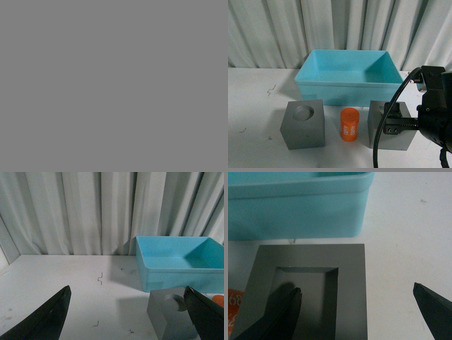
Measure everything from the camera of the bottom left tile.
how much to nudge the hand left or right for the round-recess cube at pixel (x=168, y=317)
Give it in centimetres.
10.6 centimeters to the right
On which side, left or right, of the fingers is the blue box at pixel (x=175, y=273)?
right
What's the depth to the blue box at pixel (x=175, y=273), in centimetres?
40.1 centimeters
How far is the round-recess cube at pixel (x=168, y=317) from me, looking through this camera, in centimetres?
28.2 centimeters
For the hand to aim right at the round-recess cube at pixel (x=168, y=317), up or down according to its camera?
down
